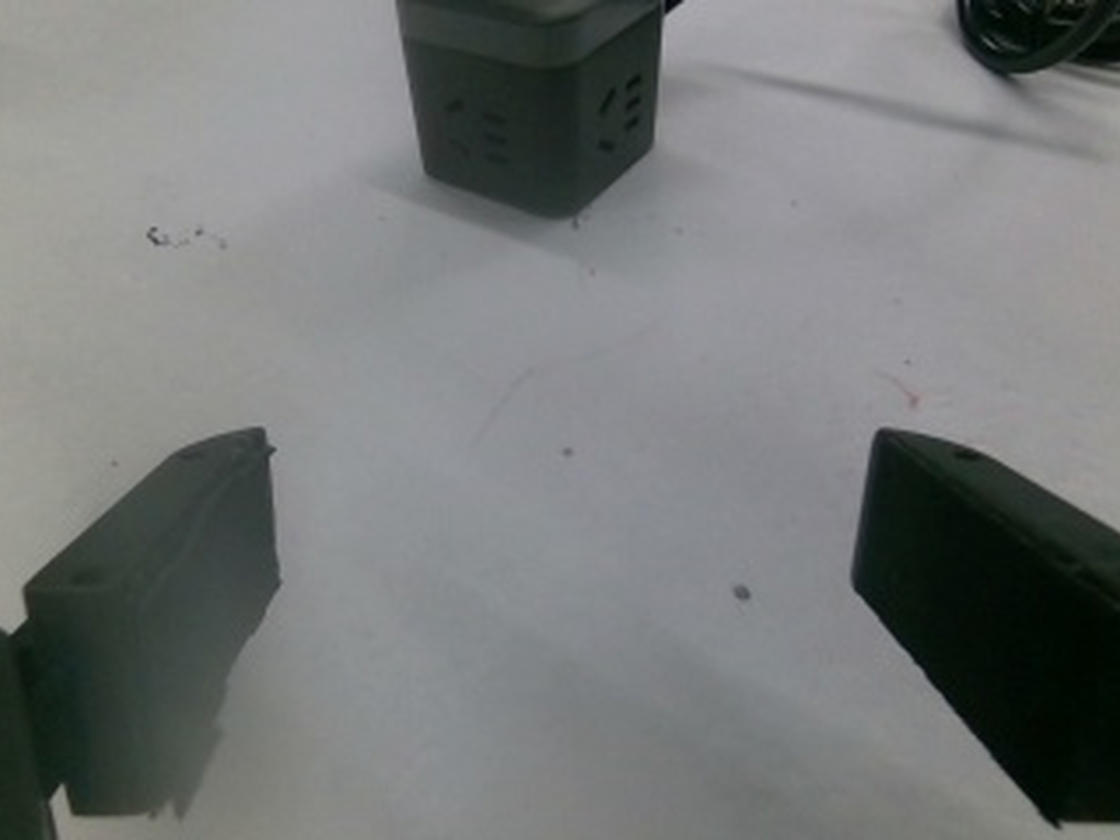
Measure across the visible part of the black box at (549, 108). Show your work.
Physical span ~ 7.3 cm
Opposite edges: (414, 108), (656, 108)
Span in the image = 656 - 414 = 242 px
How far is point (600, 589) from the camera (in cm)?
14.3
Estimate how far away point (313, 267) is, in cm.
21.9
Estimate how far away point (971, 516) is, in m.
0.077
